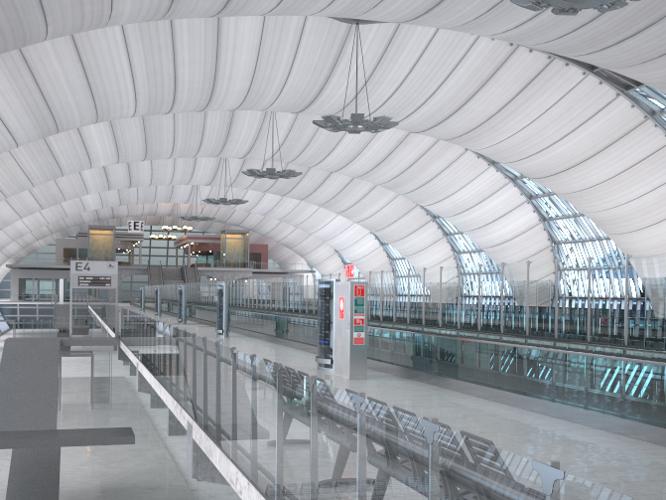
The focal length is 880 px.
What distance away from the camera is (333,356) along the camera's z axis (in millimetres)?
17729

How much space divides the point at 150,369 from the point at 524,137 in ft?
122

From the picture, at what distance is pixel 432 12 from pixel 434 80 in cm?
1334

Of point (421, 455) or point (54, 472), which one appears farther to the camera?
point (54, 472)

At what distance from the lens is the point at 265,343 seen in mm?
27483

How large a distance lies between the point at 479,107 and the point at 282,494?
144 feet

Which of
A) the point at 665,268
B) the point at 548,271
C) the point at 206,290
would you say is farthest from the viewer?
the point at 206,290

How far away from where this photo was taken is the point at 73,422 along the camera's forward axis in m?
43.5

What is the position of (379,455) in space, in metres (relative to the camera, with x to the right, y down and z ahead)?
(0.23, 1.00, 4.24)

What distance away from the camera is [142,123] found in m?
59.5

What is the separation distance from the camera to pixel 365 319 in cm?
1633

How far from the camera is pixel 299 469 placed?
5.74 meters

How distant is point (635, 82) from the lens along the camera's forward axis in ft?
147

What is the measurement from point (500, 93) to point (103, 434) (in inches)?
1241

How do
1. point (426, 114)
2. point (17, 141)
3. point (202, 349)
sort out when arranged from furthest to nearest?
point (426, 114), point (17, 141), point (202, 349)

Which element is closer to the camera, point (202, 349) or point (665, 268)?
point (202, 349)

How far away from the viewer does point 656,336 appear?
39.4ft

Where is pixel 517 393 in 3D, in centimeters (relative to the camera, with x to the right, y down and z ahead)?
(265, 205, 1251)

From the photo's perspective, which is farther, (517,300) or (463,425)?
(517,300)

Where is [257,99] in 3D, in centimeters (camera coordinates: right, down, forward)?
(-404, -802, 4782)

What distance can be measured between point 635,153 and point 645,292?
39575 mm

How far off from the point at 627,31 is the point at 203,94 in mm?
21894

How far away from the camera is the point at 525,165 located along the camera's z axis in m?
53.5
